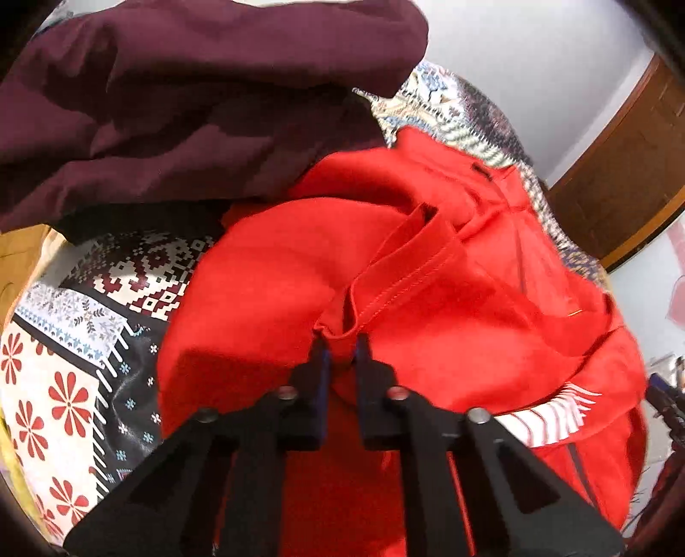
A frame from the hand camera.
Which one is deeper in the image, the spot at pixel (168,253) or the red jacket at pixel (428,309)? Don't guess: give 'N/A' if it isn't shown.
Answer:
the spot at pixel (168,253)
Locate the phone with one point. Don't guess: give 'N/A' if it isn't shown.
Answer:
N/A
